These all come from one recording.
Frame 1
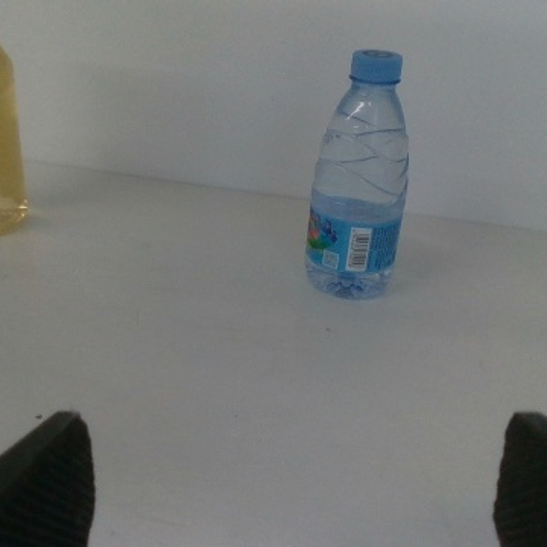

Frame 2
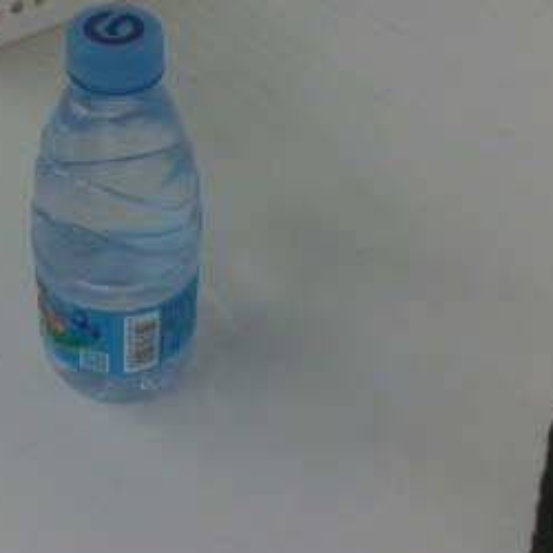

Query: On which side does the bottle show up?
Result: left
